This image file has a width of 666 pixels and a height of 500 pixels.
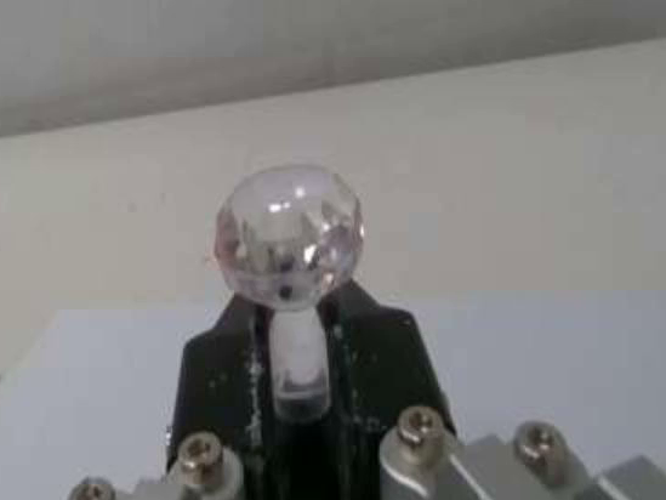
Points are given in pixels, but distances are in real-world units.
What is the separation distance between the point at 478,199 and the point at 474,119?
82 millimetres

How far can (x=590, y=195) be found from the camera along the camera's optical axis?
29.8cm

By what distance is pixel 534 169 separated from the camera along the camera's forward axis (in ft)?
1.065

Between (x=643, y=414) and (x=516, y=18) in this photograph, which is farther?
(x=516, y=18)

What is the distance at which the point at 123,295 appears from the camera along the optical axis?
293 mm

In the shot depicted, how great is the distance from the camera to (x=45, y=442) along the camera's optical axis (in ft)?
0.736

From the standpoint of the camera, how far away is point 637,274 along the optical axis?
0.253 metres

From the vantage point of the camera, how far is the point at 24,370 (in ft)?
0.842

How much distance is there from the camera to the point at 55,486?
0.209 meters

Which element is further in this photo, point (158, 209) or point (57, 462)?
point (158, 209)

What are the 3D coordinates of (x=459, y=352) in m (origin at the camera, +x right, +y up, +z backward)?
(0.048, -0.029, -0.234)

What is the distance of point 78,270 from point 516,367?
0.227 m

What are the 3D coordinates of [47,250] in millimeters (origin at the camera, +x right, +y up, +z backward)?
(-170, -1, -333)

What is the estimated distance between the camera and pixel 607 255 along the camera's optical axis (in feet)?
0.868

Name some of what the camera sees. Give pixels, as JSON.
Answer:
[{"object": "stamp", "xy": [291, 272]}]

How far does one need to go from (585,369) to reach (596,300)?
0.109 ft

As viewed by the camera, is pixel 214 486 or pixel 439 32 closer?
pixel 214 486

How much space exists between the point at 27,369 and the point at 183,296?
0.252 ft
